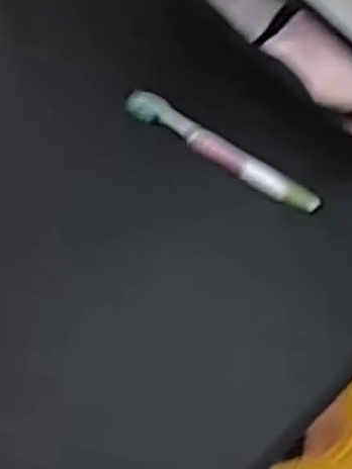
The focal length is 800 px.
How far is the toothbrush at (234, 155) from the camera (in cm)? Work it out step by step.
Edges: (128, 95), (318, 209)
Real span parallel to the image plane: about 16.9 cm
Apparent span = sqrt((318 - 128)^2 + (209 - 95)^2) = 222 px
Depth = focal length * real span / apparent span = 800 * 16.9 / 222 = 60.9 cm
